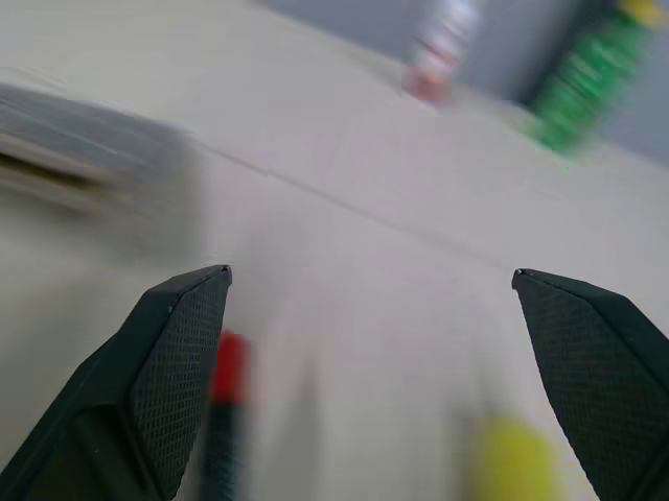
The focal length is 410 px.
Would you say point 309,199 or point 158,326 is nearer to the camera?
point 158,326

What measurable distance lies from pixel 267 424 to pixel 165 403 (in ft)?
0.343

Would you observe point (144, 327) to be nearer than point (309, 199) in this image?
Yes

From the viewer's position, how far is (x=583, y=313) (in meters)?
0.075

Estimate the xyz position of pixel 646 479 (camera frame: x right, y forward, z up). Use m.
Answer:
(0.048, 0.062, -0.035)

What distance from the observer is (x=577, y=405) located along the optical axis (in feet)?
0.250

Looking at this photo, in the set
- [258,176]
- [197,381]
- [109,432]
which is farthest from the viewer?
[258,176]

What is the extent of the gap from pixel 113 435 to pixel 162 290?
0.091 feet

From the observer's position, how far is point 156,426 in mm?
63

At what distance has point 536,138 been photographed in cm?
53.0

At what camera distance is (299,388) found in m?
0.176

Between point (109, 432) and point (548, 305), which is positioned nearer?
point (109, 432)

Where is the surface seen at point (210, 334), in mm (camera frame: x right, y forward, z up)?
(-26, 89, -18)

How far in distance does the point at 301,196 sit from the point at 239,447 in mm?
172

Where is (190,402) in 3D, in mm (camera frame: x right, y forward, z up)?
(-26, 76, -28)

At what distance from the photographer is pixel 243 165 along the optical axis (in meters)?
0.282

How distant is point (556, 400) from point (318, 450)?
10.3 cm

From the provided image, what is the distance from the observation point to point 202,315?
0.083 meters

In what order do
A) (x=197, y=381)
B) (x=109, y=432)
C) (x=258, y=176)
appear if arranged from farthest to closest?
(x=258, y=176)
(x=197, y=381)
(x=109, y=432)

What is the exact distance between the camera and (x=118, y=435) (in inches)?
2.25

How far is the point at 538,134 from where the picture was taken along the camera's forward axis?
0.527 metres

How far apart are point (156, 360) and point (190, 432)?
2.2 cm

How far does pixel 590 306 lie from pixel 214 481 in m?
0.118
